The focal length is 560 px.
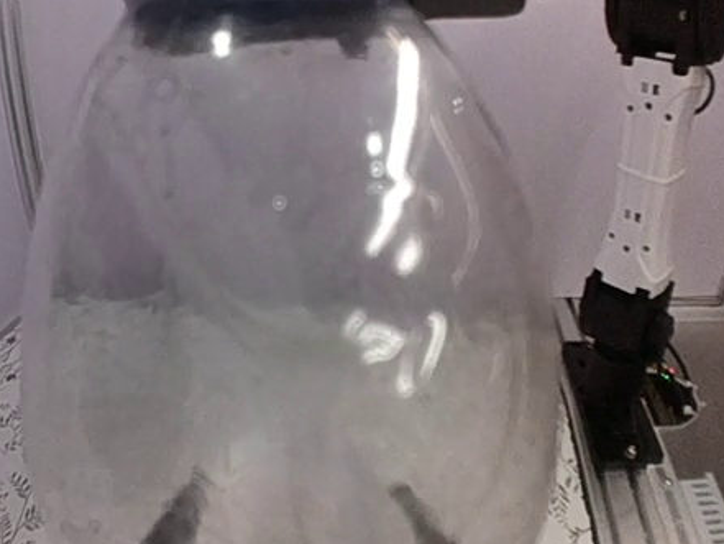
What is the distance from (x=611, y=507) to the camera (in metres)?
0.420

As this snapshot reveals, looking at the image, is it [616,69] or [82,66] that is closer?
[616,69]

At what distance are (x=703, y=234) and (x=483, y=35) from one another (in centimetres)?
39.8

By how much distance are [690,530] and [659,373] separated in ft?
0.720

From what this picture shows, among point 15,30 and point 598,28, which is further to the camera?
point 15,30

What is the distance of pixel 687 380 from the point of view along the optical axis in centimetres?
54.9

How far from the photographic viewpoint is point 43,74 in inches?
26.60

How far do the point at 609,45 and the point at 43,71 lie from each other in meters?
0.760

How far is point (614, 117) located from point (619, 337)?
0.302 metres

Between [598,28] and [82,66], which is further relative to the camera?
[82,66]

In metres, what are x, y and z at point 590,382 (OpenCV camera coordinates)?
(0.231, 0.112, 0.529)

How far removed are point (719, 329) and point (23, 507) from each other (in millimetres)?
819

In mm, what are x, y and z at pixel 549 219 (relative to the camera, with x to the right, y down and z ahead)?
(243, -64, 696)

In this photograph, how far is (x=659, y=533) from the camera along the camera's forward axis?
0.387 metres

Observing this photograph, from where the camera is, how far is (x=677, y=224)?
0.667 m

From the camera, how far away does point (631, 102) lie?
1.301ft

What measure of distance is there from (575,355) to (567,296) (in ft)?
0.545

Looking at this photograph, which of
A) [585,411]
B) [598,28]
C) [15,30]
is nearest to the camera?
[585,411]

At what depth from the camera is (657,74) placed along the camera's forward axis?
37.0 centimetres

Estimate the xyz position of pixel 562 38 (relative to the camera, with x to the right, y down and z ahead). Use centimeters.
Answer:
(24.1, -26.6, 59.0)

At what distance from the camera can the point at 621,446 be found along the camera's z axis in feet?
1.555

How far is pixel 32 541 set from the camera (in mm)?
374

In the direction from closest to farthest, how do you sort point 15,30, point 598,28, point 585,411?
point 585,411
point 598,28
point 15,30
